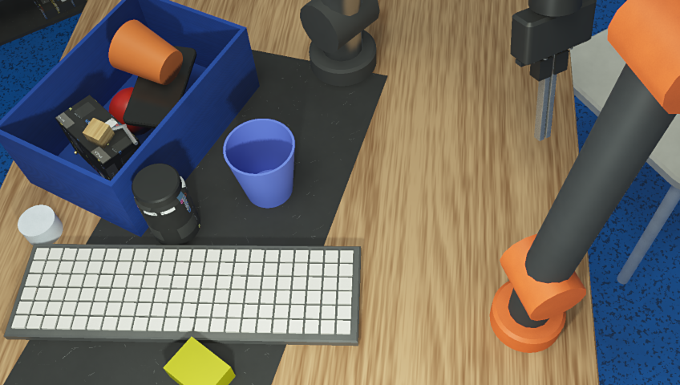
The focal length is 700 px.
Relative to the camera, the jar near <166, 204> sits at a depth of 84.3 cm.
A string stretched from the cup near <262, 156> to the jar near <166, 204> would measure 16.8 cm.
The cup near <262, 156> has a depth from the camera of 95.8 cm.
The range from the camera to the cylinder near <40, 225> is 91.9 cm.
The depth of the spot at <560, 318> is 79.9 cm.
Comparing how far the spot at <23, 34> and the spot at <550, 111> are from the camera, the farther is the spot at <23, 34>.
From the cylinder near <40, 225> to the spot at <667, 66> it is 77.6 cm.
